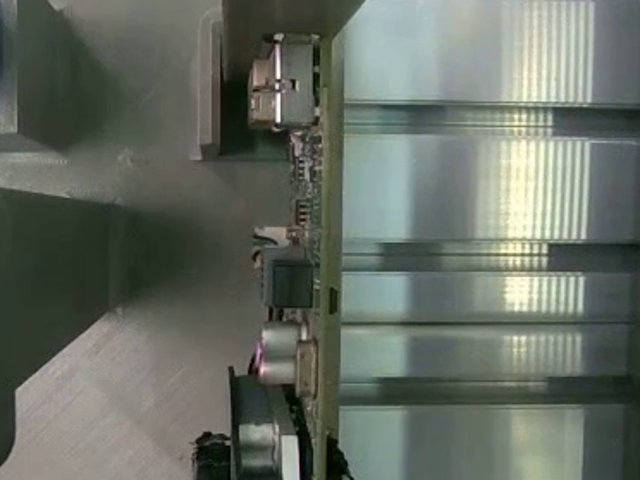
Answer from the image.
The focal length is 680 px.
**What's the distance to the gpu @ (310, 255) from the camera position, in inches? Digits only.**
5.0

**Point (381, 468) or point (26, 7): which one is nearer the camera?**
point (26, 7)

**I need the actual distance from point (141, 6) to point (606, 97), not the on-screen one. [inches] Digits only.**
5.3

